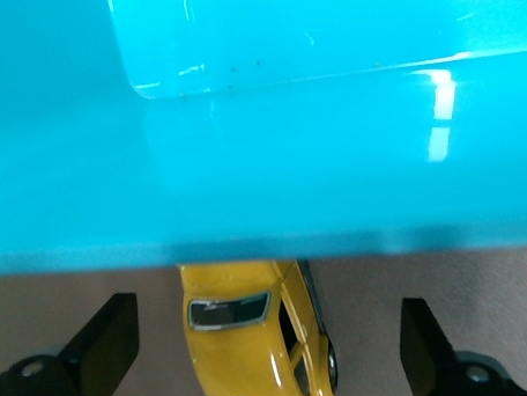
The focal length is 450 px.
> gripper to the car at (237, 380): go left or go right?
left
